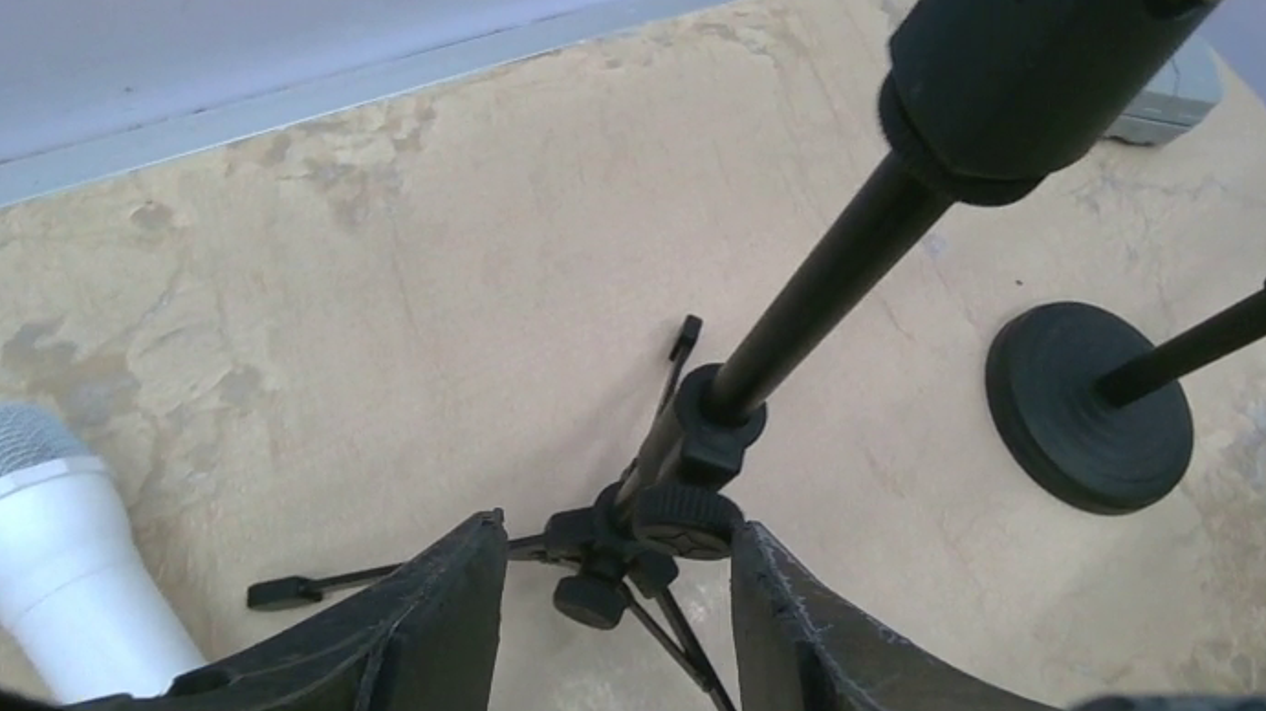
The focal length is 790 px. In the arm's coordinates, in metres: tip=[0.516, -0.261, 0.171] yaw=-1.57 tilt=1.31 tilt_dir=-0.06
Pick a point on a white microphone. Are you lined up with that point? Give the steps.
White microphone: at (15, 503)
Going straight down, the gripper lands at: (541, 660)
Offset right in the picture ≈ -0.154 m
Offset up in the picture ≈ 0.029 m
Picture right, in the arm's axes = (cos(yaw), sin(yaw)) = (cos(-1.57), sin(-1.57)) = (0.001, -1.000)
Picture up, in the arm's axes = (-sin(yaw), cos(yaw)) = (1.000, 0.001)
Move = offset right × picture right + offset up × picture up = -0.154 × (0.001, -1.000) + 0.029 × (1.000, 0.001) = (0.029, 0.154) m
Goal = tip + move = (0.516, -0.261) + (0.029, 0.154) = (0.545, -0.107) m
Distance to move = √(0.029² + 0.154²) = 0.157 m
Lined up (within 0.02 m)? 0.157 ≥ 0.02, so no
